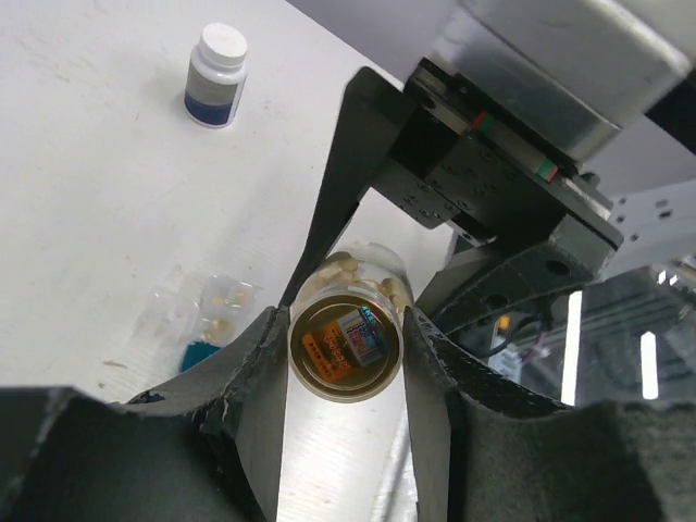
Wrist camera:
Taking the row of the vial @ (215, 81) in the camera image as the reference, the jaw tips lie below it.
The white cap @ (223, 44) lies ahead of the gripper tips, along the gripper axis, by 29 cm.
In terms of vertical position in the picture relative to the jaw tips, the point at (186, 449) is further down.
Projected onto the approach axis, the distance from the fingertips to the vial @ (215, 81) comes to 28 cm.
